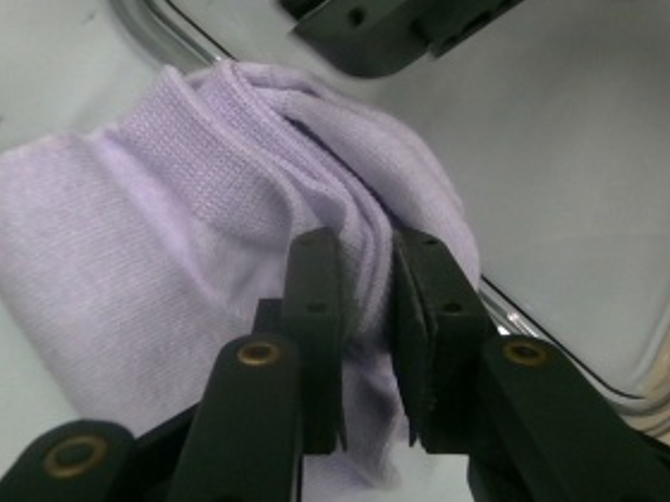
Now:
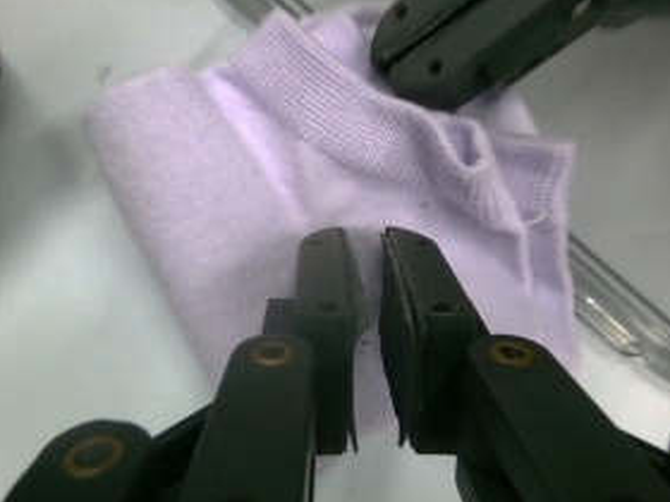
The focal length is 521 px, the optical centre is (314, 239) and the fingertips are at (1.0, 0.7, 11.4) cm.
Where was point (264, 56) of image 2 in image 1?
[154, 122]
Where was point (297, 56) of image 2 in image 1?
[189, 126]
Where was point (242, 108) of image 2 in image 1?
[138, 173]
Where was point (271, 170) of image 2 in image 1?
[172, 241]
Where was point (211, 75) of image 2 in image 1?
[101, 138]
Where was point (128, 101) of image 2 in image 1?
[9, 173]
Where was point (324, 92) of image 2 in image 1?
[218, 168]
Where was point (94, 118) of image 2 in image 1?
out of view
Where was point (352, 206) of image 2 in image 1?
[254, 275]
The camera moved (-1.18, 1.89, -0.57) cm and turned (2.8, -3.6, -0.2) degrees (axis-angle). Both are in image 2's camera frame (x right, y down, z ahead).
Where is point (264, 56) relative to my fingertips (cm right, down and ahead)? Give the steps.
In image 1: (154, 122)
Lens distortion: small
With the camera's turn undone = (154, 122) rotated by (-2.8, 3.6, 0.2) degrees = (191, 150)
Disparity in y = 150 − 56 = 94 px
Pixels from centre = 150 − 239 = -89 px
Depth = (focal length × move down − pixels from centre × move ahead) ÷ disparity = (521 × 1.89 − (-89) × (-0.57)) ÷ 94 = (984.69 − 50.73) ÷ 94 = 933.96 ÷ 94 = 9.9 cm
Right of the camera = (x − centre x) × depth ÷ focal length = (264 − 314) × 9.9 ÷ 521 = -1.0 cm
Down from the camera = (y − centre y) × depth ÷ focal length = (56 − 239) × 9.9 ÷ 521 = -3.5 cm
Offset = (right, down, depth) − fingertips = (-1.0, -3.5, 9.9) − (1.0, 0.7, 11.4) = (-2.0, -4.2, -1.5) cm
Between the fingers? no
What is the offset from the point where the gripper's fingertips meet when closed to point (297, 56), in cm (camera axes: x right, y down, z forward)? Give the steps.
In image 1: (189, 126)
Lens distortion: small
With the camera's turn undone = (189, 126) rotated by (-2.8, 3.6, 0.2) degrees = (224, 153)
Disparity in y = 153 − 56 = 97 px
Pixels from centre = 153 − 239 = -86 px
Depth = (focal length × move down − pixels from centre × move ahead) ÷ disparity = (521 × 1.89 − (-86) × (-0.57)) ÷ 97 = (984.69 − 49.02) ÷ 97 = 935.67 ÷ 97 = 9.6 cm
Right of the camera = (x − centre x) × depth ÷ focal length = (297 − 314) × 9.6 ÷ 521 = -0.3 cm
Down from the camera = (y − centre y) × depth ÷ focal length = (56 − 239) × 9.6 ÷ 521 = -3.4 cm
Offset = (right, down, depth) − fingertips = (-0.3, -3.4, 9.6) − (1.0, 0.7, 11.4) = (-1.3, -4.1, -1.8) cm
Between the fingers? no
